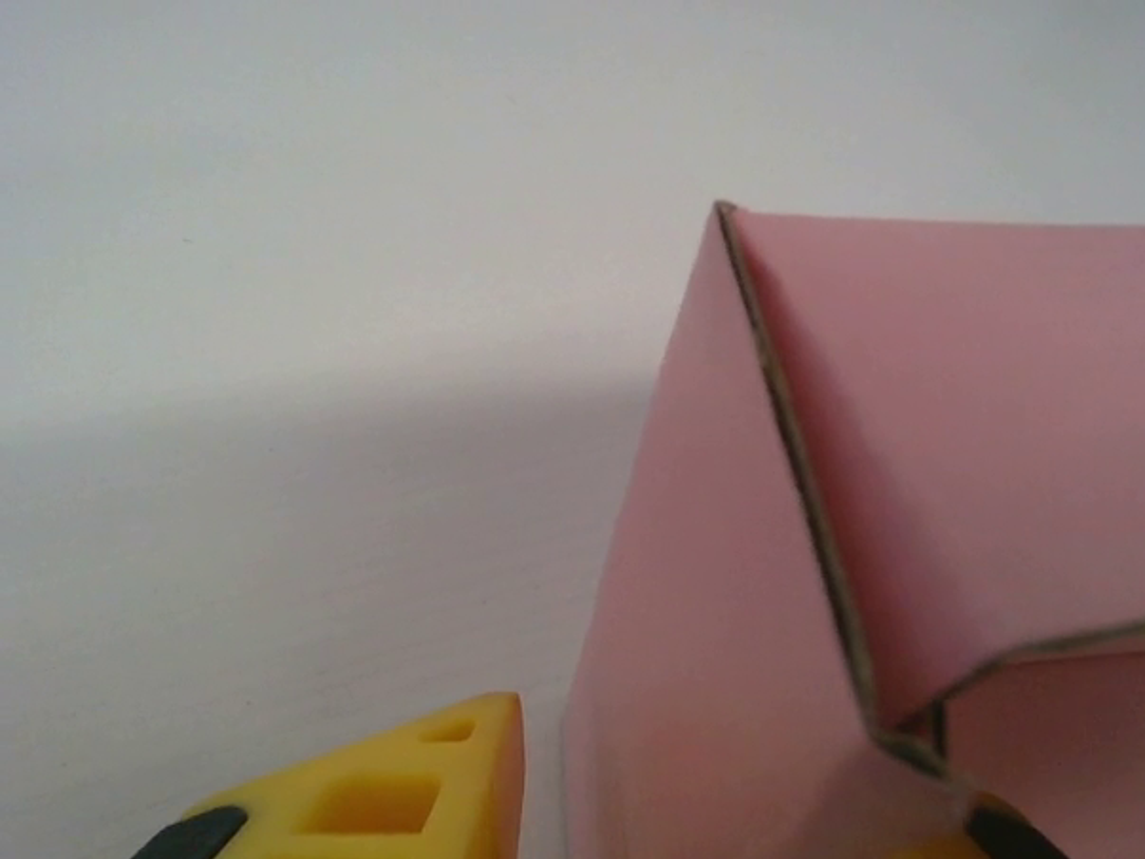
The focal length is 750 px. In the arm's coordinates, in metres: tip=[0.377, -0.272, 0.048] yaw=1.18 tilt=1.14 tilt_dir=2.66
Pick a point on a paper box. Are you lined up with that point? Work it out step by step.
Paper box: pixel (908, 574)
Where the gripper would land, going straight down: (616, 732)
Gap right in the picture ≈ 0.012 m
Gap up in the picture ≈ -0.005 m (as if seen from straight overhead; perspective puts the point's pixel above the landing spot)
Picture right, in the arm's axes = (cos(yaw), sin(yaw)) = (cos(1.18), sin(1.18)) = (0.381, 0.925)
Picture up, in the arm's axes = (-sin(yaw), cos(yaw)) = (-0.925, 0.381)
Move = gap right × picture right + gap up × picture up = 0.012 × (0.381, 0.925) + (-0.005) × (-0.925, 0.381) = (0.009, 0.009) m
Target = tip + move = (0.377, -0.272) + (0.009, 0.009) = (0.386, -0.263) m
Length of the move = √(0.009² + 0.009²) = 0.013 m
Lined up (within 0.02 m)? 0.013 < 0.02, so yes
